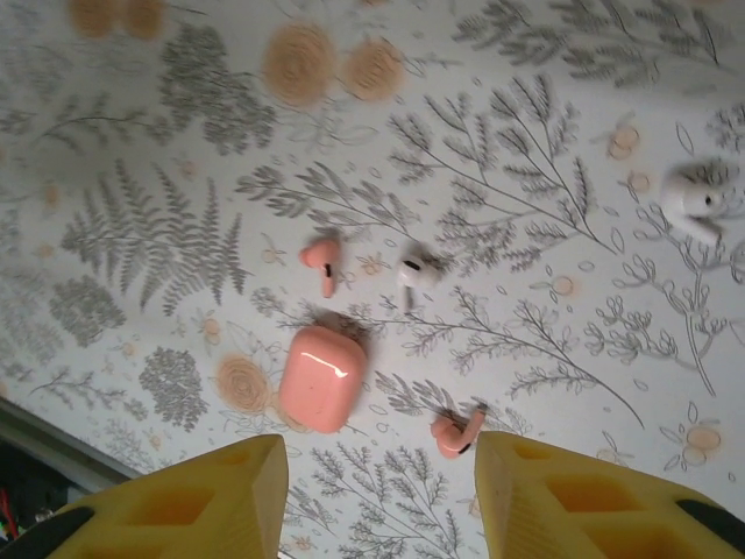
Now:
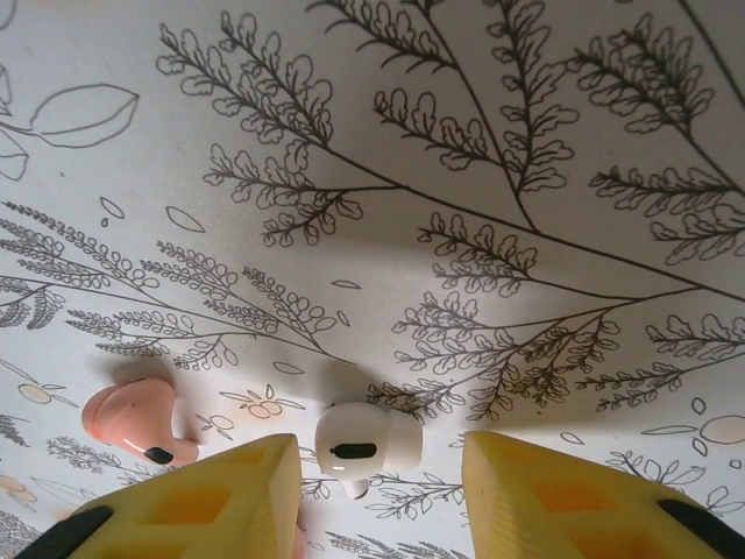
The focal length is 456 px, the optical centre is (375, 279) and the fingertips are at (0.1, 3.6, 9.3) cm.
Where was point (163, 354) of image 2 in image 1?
[340, 233]
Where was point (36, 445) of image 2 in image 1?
[247, 293]
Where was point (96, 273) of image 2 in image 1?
[332, 191]
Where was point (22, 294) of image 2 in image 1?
[297, 199]
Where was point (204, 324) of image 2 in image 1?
[364, 218]
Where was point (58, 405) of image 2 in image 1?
[275, 265]
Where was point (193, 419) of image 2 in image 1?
[337, 275]
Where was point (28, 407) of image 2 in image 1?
[259, 265]
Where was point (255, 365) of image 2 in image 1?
[377, 241]
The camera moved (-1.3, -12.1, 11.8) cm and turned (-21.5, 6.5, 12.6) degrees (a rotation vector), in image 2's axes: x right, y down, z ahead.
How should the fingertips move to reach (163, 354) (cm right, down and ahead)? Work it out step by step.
Same point in image 1: (340, 233)
Lens distortion: small
Without the rotation = (340, 233) rotated by (21.5, -6.5, -12.6) degrees = (249, 60)
Disparity in y = 60 - 354 = -294 px
Pixels from centre = 60 - 279 = -219 px
Depth = (focal length * move down - pixels from centre * move ahead) / disparity = (456 * (-12.1) - (-219) * 11.8) / (-294) = (-5517.6 - (-2584.2)) / (-294) = -2933.4 / (-294) = 10.0 cm
Right of the camera = (x - centre x) * depth / focal length = (163 - 375) * 10.0 / 456 = -4.6 cm
Down from the camera = (y - centre y) * depth / focal length = (354 - 279) * 10.0 / 456 = 1.6 cm
Offset = (right, down, depth) - fingertips = (-4.6, 1.6, 10.0) - (0.1, 3.6, 9.3) = (-4.7, -2.0, 0.7) cm
Would the fingertips close on that exact spot? maybe
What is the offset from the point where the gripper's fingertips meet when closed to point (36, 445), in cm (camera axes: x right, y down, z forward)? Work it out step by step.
Same point in image 1: (247, 293)
Lens distortion: small
Without the rotation = (247, 293) rotated by (21.5, -6.5, -12.6) degrees = (168, 151)
Disparity in y = 151 - 445 = -294 px
Pixels from centre = 151 - 279 = -128 px
Depth = (focal length * move down - pixels from centre * move ahead) / disparity = (456 * (-12.1) - (-128) * 11.8) / (-294) = (-5517.6 - (-1510.4)) / (-294) = -4007.2 / (-294) = 13.6 cm
Right of the camera: about -10.3 cm
Down from the camera: about 5.0 cm
Offset = (right, down, depth) - fingertips = (-10.3, 5.0, 13.6) - (0.1, 3.6, 9.3) = (-10.4, 1.4, 4.3) cm
Would the fingertips close on that exact spot? no
